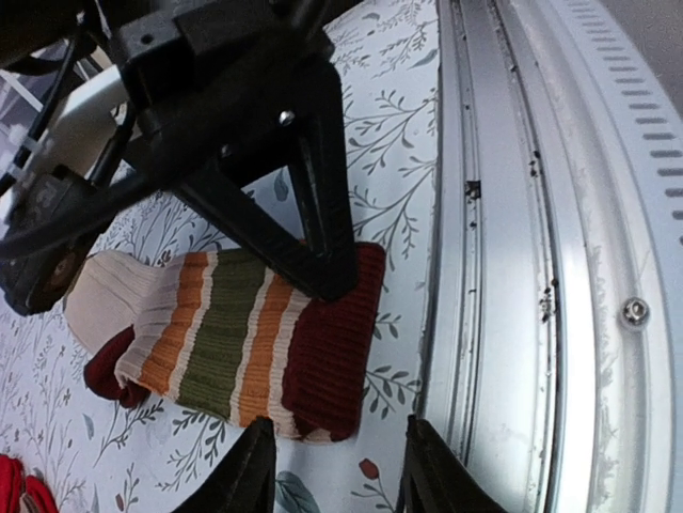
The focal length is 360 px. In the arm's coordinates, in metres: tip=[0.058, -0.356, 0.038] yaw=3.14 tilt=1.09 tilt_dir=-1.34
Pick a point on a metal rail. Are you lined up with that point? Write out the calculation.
Metal rail: at (512, 268)
Spot straight below the gripper: (376, 442)
Offset right in the image ≈ 0.059 m
Offset up in the image ≈ 0.056 m
Image right, in the arm's axes = (cos(yaw), sin(yaw)) = (cos(3.14), sin(3.14)) = (-1.000, 0.002)
Image up, in the arm's axes = (-sin(yaw), cos(yaw)) = (-0.002, -1.000)
Move = offset right × image right + offset up × image up = 0.059 × (-1.000, 0.002) + 0.056 × (-0.002, -1.000) = (-0.059, -0.056) m
Target = tip + move = (0.058, -0.356) + (-0.059, -0.056) = (-0.001, -0.412) m
Distance to move = √((-0.059)² + (-0.056)²) = 0.081 m
Lined up (within 0.02 m)? 0.081 ≥ 0.02, so no
